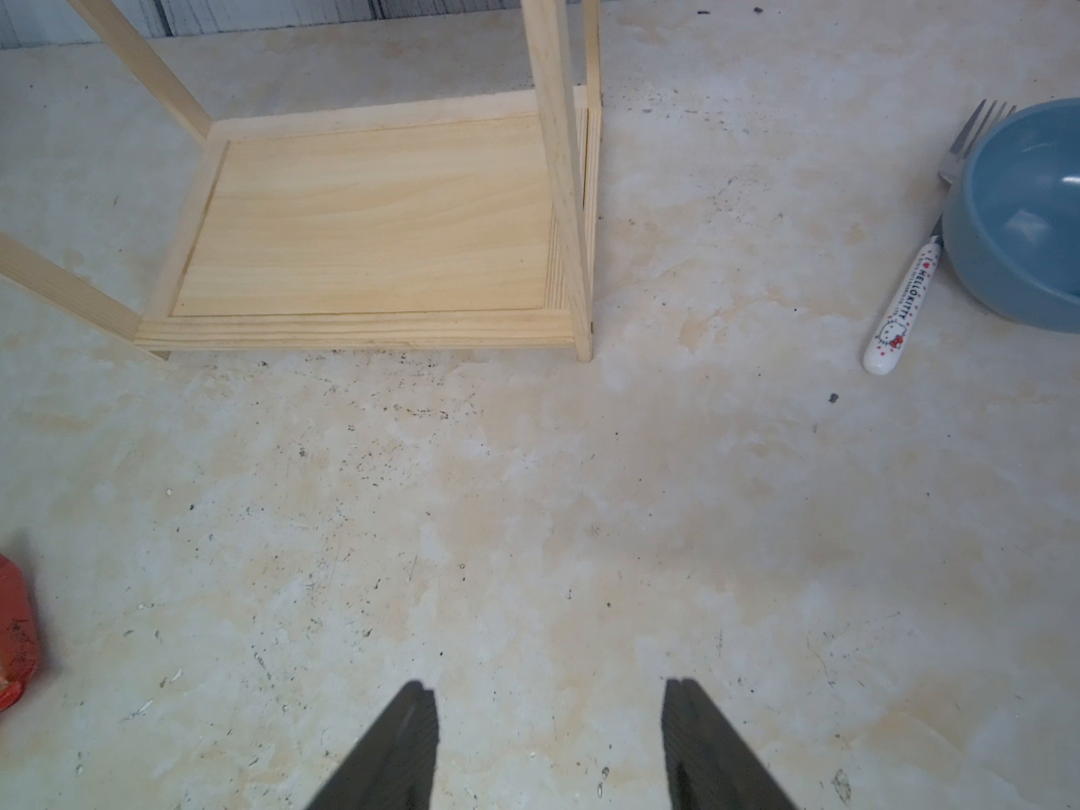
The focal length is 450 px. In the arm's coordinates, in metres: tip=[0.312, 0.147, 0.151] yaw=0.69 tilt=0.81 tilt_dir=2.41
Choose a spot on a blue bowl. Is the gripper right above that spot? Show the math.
Blue bowl: at (1076, 212)
Spot straight below the gripper: (597, 639)
Error right in the picture ~ 0.262 m
Error up in the picture ~ 0.204 m
Picture right, in the arm's axes = (cos(yaw), sin(yaw)) = (cos(0.69), sin(0.69)) = (0.771, 0.637)
Picture up, in the arm's axes = (-sin(yaw), cos(yaw)) = (-0.637, 0.771)
Move = error right * picture right + error up * picture up = 0.262 * (0.771, 0.637) + 0.204 * (-0.637, 0.771) = (0.072, 0.324) m
Goal = tip + move = (0.312, 0.147) + (0.072, 0.324) = (0.384, 0.471) m
Distance to move = sqrt(0.072**2 + 0.324**2) = 0.332 m
Lined up (within 0.02 m)? 0.332 >= 0.02, so no
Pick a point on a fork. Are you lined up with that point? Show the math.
Fork: at (892, 333)
Spot straight below the gripper: (597, 639)
Error right in the picture ~ 0.160 m
Error up in the picture ~ 0.143 m
Picture right, in the arm's axes = (cos(yaw), sin(yaw)) = (cos(0.69), sin(0.69)) = (0.771, 0.637)
Picture up, in the arm's axes = (-sin(yaw), cos(yaw)) = (-0.637, 0.771)
Move = error right * picture right + error up * picture up = 0.160 * (0.771, 0.637) + 0.143 * (-0.637, 0.771) = (0.032, 0.212) m
Goal = tip + move = (0.312, 0.147) + (0.032, 0.212) = (0.344, 0.359) m
Distance to move = sqrt(0.032**2 + 0.212**2) = 0.214 m
Lined up (within 0.02 m)? 0.214 >= 0.02, so no
